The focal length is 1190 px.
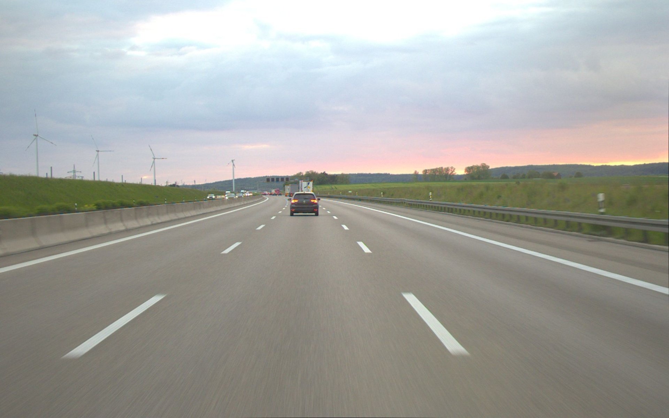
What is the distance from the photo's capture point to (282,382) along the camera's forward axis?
364 inches

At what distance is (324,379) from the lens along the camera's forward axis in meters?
9.39

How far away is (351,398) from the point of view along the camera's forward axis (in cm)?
862

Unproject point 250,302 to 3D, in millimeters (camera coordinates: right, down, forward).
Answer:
(-1065, 1271, 15573)

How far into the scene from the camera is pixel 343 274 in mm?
20502

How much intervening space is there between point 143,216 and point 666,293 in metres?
32.2

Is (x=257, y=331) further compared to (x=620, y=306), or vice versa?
(x=620, y=306)

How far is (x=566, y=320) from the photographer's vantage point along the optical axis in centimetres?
1351

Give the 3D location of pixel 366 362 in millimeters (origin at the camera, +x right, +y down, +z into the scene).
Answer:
(291, 1353, 10295)

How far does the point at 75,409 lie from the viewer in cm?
815

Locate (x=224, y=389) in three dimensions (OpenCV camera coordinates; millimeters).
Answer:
(-811, 1383, 8985)

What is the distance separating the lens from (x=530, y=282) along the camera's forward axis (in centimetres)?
1871

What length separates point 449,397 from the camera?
8599mm

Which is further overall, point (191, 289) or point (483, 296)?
point (191, 289)

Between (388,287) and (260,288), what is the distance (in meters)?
1.91

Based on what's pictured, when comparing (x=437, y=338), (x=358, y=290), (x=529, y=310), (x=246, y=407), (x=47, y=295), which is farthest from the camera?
(x=358, y=290)

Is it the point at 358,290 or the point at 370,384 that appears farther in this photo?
the point at 358,290

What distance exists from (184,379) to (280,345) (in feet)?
7.03

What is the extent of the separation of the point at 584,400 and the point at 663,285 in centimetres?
1029

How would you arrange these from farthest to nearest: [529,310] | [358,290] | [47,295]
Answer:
1. [358,290]
2. [47,295]
3. [529,310]

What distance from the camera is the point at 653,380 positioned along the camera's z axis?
30.7 ft

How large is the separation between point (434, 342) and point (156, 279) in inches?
342

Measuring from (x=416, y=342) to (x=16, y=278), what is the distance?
32.5 feet
